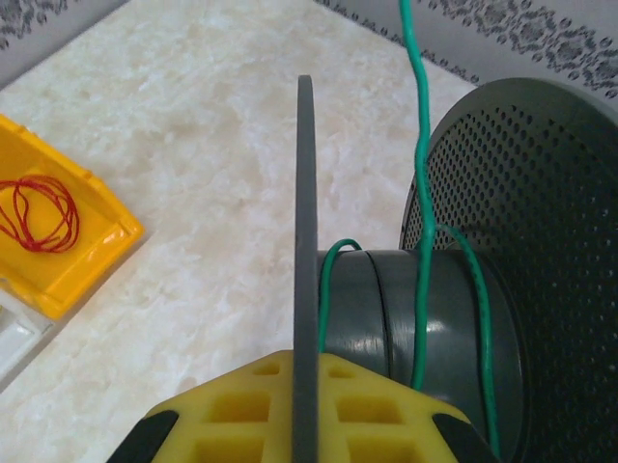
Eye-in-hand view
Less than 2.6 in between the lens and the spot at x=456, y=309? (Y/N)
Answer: N
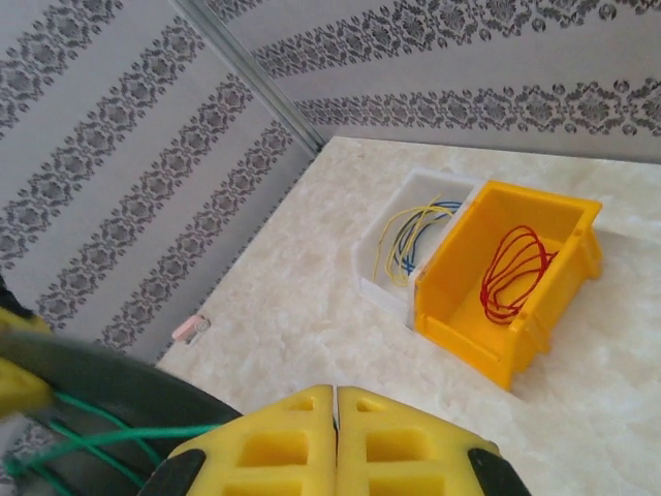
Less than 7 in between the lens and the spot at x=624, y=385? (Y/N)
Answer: N
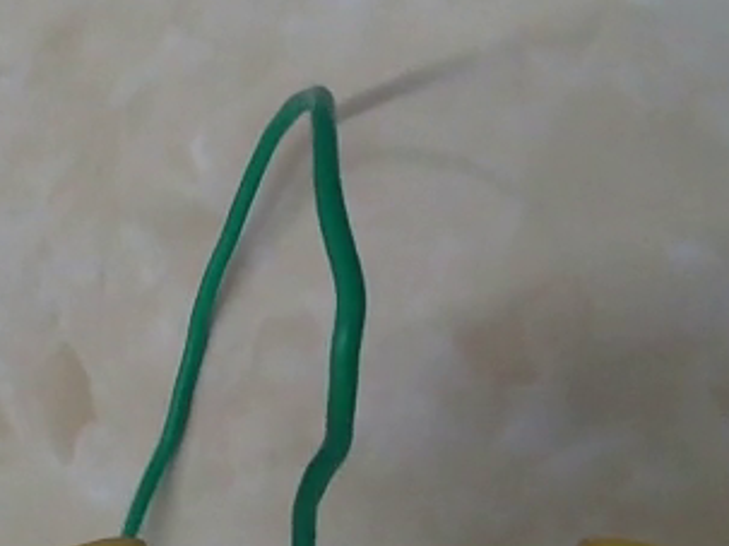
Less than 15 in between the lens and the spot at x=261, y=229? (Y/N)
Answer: Y
